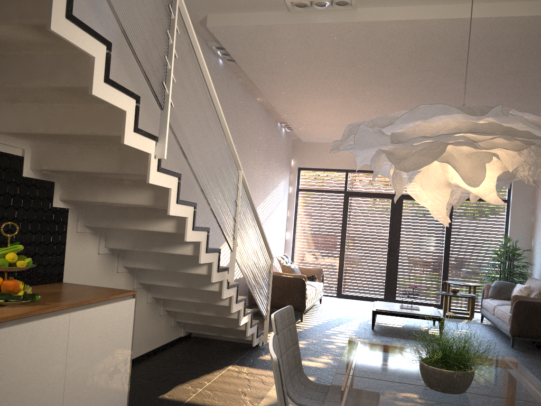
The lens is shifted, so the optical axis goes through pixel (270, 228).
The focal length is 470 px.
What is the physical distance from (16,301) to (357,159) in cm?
188

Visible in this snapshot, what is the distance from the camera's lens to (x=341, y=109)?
7.52 m

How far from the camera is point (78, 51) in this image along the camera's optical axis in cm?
222

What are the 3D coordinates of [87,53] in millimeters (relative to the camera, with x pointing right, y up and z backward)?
(-823, 789, -2110)

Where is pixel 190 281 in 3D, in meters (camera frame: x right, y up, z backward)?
(-0.73, -0.48, -4.27)

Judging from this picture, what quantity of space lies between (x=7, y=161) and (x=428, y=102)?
5774 mm

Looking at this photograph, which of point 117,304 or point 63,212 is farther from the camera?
point 63,212

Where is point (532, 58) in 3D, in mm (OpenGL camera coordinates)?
(2797, 1813, -4998)

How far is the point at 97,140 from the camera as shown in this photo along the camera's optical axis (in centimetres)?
271

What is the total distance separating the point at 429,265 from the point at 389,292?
1045 millimetres

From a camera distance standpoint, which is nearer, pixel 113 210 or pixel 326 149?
pixel 113 210

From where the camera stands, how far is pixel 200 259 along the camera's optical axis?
3.57 meters

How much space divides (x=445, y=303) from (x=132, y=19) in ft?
26.5

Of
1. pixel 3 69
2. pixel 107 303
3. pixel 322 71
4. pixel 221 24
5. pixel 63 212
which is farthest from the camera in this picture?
pixel 322 71

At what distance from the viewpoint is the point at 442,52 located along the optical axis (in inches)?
197

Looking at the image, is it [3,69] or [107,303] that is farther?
[107,303]

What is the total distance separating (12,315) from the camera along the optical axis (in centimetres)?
216

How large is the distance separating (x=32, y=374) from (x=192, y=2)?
12.3ft

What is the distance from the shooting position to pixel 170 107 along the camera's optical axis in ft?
9.15

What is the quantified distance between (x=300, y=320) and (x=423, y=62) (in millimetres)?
4079

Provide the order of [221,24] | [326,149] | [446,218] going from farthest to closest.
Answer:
[326,149] → [221,24] → [446,218]

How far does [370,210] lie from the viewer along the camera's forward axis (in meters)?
10.5

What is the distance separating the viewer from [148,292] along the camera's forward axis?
4.63 metres
